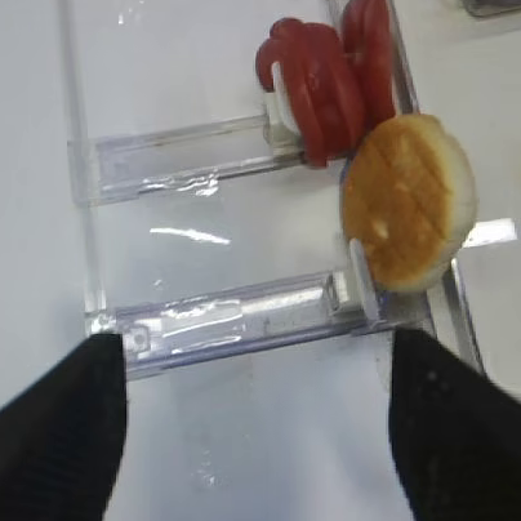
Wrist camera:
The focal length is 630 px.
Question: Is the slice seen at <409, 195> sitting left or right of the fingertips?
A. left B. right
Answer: B

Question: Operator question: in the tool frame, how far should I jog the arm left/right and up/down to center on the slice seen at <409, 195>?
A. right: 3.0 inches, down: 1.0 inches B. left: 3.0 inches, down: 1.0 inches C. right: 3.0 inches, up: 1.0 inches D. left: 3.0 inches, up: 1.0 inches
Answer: A

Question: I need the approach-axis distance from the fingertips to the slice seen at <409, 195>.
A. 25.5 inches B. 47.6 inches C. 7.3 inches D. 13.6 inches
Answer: C

